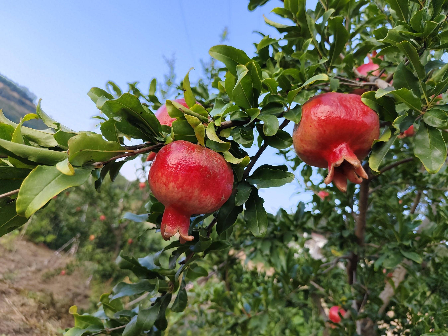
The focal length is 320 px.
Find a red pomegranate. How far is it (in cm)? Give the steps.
Location: (188, 184)
Endpoints: (168, 239), (201, 146)
Size in pixels = sqrt((201 - 168)^2 + (239 - 146)^2) = 99 px
Actual size ≈ 10.3 cm
Distance = focal length * actual size / size in pixels = 320 * 10.3 / 99 = 33.3 cm
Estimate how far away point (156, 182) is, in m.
0.338
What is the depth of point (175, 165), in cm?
32.8
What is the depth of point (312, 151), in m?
0.394
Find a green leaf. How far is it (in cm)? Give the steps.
Location: (46, 187)
Endpoints: (16, 204), (90, 168)
Size in pixels = sqrt((90 - 16)^2 + (204 - 168)^2) = 82 px
Actual size ≈ 7.0 cm
Distance = focal length * actual size / size in pixels = 320 * 7.0 / 82 = 27.3 cm
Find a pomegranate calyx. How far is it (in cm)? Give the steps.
Location: (175, 224)
Endpoints: (165, 209), (188, 241)
Size in pixels = sqrt((188 - 165)^2 + (241 - 209)^2) = 39 px
Actual size ≈ 4.3 cm
Distance = focal length * actual size / size in pixels = 320 * 4.3 / 39 = 35.3 cm
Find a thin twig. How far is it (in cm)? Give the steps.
Location: (129, 154)
Endpoints: (93, 165), (163, 144)
Size in pixels = sqrt((163 - 93)^2 + (165 - 144)^2) = 73 px
Actual size ≈ 8.0 cm
Distance = focal length * actual size / size in pixels = 320 * 8.0 / 73 = 35.1 cm
